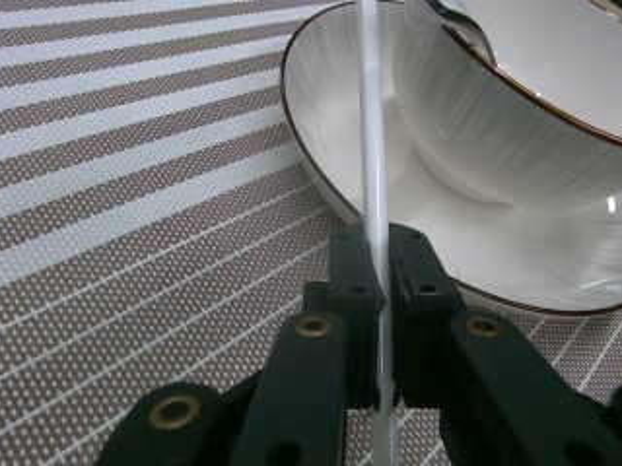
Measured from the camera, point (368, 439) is 11.0 centimeters away.
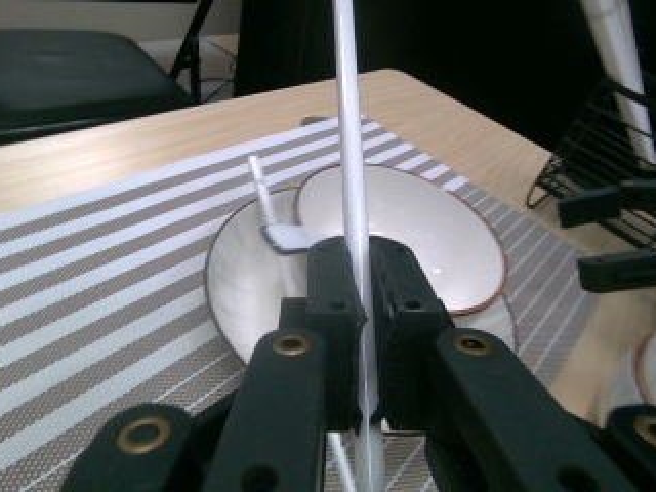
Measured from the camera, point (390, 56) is 129.9 centimeters away.
